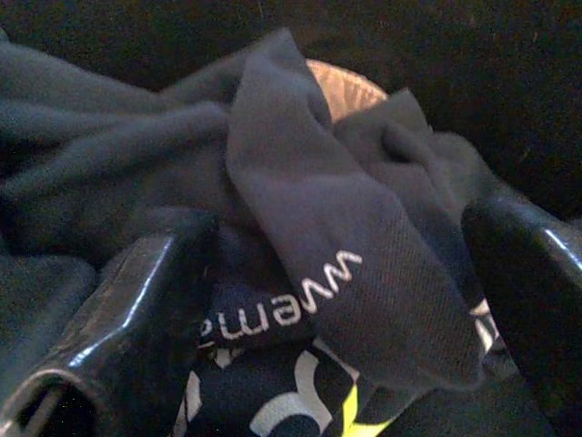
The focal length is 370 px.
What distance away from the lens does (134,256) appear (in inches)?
2.64

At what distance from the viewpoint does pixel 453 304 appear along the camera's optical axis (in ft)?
0.253

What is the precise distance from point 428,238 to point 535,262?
1.03 inches

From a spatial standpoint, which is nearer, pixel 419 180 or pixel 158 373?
pixel 158 373

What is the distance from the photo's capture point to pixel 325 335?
83 mm

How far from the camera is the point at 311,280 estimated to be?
82mm

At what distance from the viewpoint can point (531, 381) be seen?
0.074 metres

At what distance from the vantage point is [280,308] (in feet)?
0.280

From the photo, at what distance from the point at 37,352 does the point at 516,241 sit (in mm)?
102

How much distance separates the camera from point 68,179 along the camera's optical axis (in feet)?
0.329

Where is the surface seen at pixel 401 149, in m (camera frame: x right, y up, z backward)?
(0.039, 0.024, -0.131)

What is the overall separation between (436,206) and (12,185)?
110 millimetres

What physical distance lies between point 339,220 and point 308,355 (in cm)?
3.3

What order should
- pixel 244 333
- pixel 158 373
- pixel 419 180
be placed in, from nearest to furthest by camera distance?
pixel 158 373 < pixel 244 333 < pixel 419 180

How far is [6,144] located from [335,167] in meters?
0.090

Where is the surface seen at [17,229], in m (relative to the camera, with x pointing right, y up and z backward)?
(-0.068, -0.003, -0.092)

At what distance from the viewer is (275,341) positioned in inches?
3.34

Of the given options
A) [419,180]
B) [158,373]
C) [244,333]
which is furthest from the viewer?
[419,180]

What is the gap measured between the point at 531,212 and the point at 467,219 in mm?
23

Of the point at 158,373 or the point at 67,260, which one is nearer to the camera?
the point at 158,373

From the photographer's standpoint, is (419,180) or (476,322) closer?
(476,322)

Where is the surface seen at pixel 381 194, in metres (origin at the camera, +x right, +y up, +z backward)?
(0.021, 0.005, -0.086)

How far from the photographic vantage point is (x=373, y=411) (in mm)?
94
